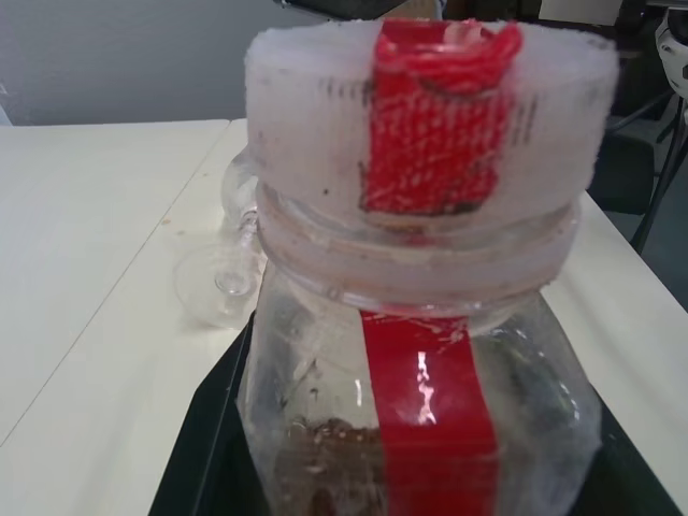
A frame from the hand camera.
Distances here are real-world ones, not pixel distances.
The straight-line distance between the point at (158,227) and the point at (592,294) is 37.6 centimeters.
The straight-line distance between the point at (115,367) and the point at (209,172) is 27.5 centimeters.
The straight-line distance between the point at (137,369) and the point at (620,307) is 34.0 centimeters.
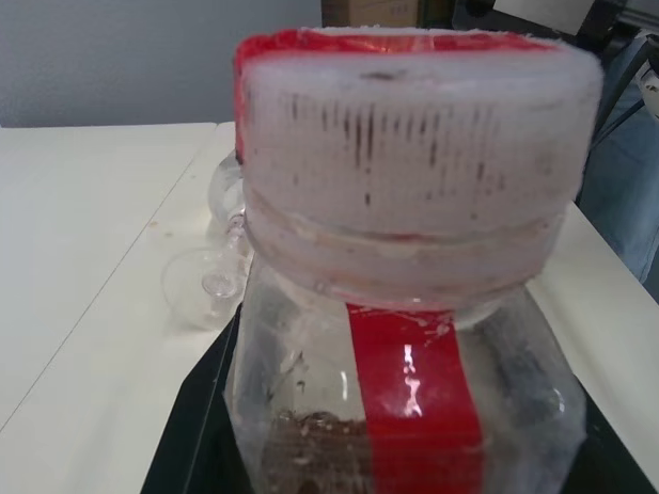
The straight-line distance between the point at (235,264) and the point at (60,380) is 13.6 centimeters.
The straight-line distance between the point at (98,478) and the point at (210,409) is 19.7 centimeters.
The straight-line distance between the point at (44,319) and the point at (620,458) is 35.1 centimeters.
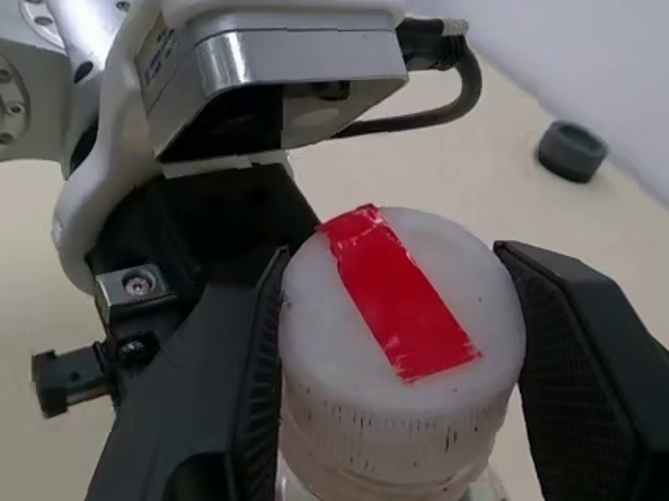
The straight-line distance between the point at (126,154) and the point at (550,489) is 10.5 centimeters.
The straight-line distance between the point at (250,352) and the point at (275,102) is 5.2 centimeters.
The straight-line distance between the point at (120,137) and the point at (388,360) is 8.2 centimeters.
